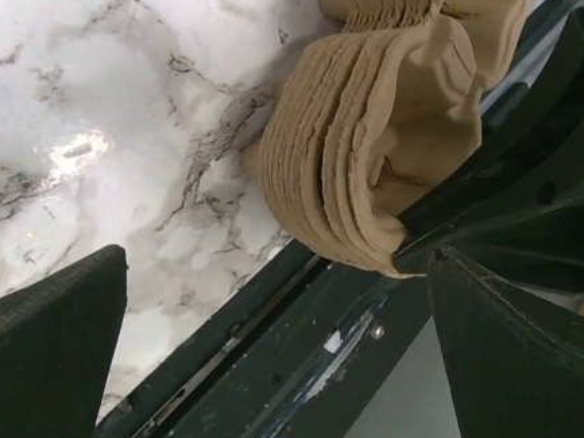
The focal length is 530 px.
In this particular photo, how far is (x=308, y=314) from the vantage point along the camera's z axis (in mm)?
346

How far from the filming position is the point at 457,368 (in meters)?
0.124

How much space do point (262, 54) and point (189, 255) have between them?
0.114 metres

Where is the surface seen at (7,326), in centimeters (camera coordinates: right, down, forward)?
(-4.9, 1.8, 9.1)

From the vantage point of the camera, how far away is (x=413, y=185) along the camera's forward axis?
0.280 meters

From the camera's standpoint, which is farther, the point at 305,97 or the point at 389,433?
the point at 389,433

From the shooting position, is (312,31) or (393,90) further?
(312,31)

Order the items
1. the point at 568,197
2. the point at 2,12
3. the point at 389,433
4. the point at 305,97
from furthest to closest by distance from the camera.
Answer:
the point at 389,433, the point at 305,97, the point at 2,12, the point at 568,197

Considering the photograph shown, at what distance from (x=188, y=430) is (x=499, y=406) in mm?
231

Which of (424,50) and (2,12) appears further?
(424,50)

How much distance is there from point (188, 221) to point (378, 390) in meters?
0.225

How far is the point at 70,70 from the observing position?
21.6cm

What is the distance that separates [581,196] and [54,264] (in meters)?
0.204

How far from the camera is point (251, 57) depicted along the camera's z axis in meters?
0.278

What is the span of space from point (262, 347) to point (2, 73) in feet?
0.668

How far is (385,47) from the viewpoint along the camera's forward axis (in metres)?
0.215

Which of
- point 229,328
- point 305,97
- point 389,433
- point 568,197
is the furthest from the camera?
point 389,433

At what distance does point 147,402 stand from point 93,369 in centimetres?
16.0

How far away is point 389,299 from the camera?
400 mm

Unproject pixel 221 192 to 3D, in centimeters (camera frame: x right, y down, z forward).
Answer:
(-3.7, -1.4, 28.0)

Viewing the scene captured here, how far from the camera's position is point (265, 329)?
1.062ft

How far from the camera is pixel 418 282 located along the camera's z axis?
1.392 feet

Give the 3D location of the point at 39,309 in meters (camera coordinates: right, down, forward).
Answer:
(-0.048, 0.017, 0.101)
